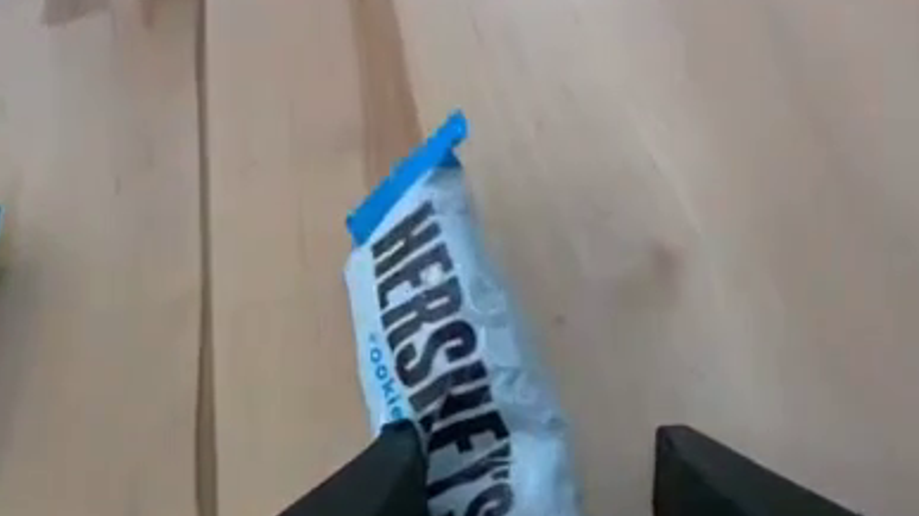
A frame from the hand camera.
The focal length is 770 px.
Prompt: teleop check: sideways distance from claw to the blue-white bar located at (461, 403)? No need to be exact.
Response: Approximately 1 cm left.

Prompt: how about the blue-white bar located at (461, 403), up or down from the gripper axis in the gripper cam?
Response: That's a move up.

